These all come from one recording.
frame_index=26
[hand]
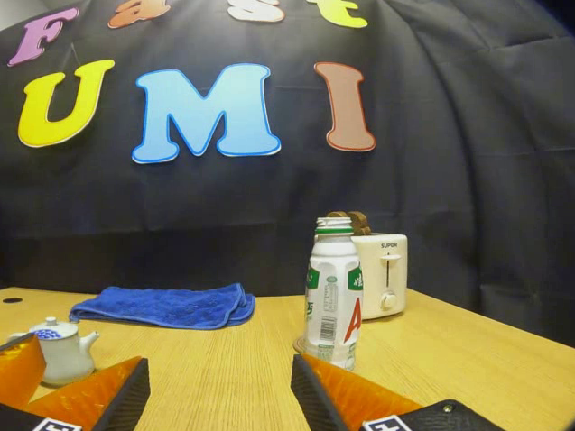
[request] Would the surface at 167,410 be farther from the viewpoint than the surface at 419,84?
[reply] No.
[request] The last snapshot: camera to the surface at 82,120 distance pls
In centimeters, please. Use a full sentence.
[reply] The surface at 82,120 appears at a camera distance of 57.5 cm.
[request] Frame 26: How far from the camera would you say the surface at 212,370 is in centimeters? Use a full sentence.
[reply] Along the camera's viewing axis, the surface at 212,370 is 27.8 cm out.
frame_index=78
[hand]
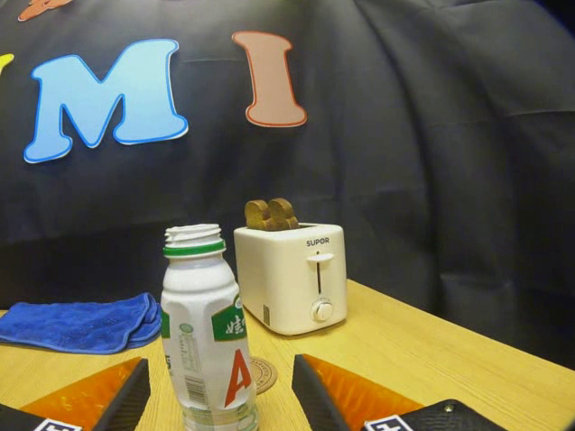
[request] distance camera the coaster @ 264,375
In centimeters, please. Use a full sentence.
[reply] In this image, the depth of the coaster @ 264,375 is roughly 27.1 cm.
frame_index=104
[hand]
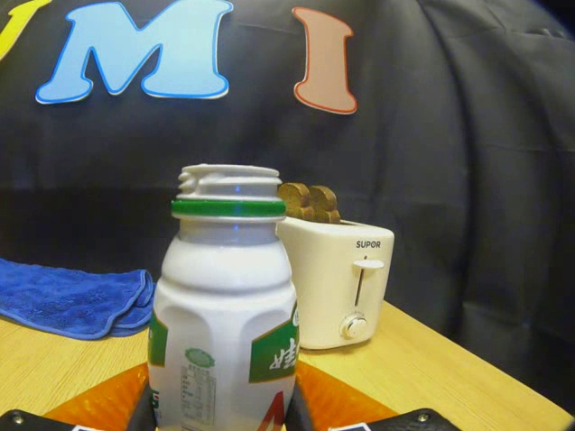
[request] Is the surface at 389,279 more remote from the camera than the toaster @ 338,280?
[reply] Yes.
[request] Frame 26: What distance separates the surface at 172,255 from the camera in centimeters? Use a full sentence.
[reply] The surface at 172,255 appears at a camera distance of 61.5 cm.
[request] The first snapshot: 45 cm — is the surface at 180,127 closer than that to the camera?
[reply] No.
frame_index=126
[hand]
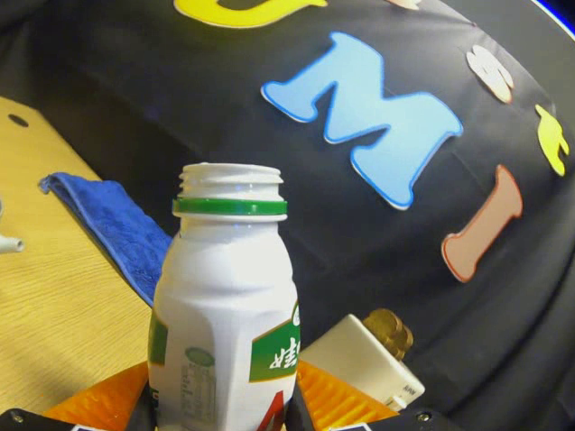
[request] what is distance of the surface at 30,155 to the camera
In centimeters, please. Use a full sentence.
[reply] In camera coordinates, the surface at 30,155 has a depth of 33.5 cm.
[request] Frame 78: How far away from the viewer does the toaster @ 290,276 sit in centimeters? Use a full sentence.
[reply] Measured from the camera, the toaster @ 290,276 is 35.7 cm away.
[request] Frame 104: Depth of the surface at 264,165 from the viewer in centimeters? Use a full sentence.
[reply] Measured from the camera, the surface at 264,165 is 49.7 cm away.
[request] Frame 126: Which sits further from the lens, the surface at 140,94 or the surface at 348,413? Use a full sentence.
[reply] Of the surface at 348,413 and the surface at 140,94, the more distant from the viewpoint is the surface at 140,94.
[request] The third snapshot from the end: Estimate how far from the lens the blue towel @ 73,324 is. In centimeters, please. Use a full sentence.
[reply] From the lens, the blue towel @ 73,324 is about 32.3 cm away.
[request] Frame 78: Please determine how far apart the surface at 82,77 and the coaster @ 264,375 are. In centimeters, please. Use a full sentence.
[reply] The direct distance between the surface at 82,77 and the coaster @ 264,375 works out to 70.0 cm.
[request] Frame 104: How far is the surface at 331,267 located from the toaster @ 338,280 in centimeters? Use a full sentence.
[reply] The straight-line distance between the surface at 331,267 and the toaster @ 338,280 is 1.9 cm.
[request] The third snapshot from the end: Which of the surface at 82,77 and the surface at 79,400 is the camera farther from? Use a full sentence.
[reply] Of the surface at 82,77 and the surface at 79,400, the camera is farther from the surface at 82,77.
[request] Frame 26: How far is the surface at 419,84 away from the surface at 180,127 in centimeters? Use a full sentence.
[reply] Taking depth into account, the surface at 419,84 and the surface at 180,127 are 75.7 cm apart.
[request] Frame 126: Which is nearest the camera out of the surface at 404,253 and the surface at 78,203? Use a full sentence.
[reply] Of the surface at 404,253 and the surface at 78,203, the camera is closer to the surface at 78,203.
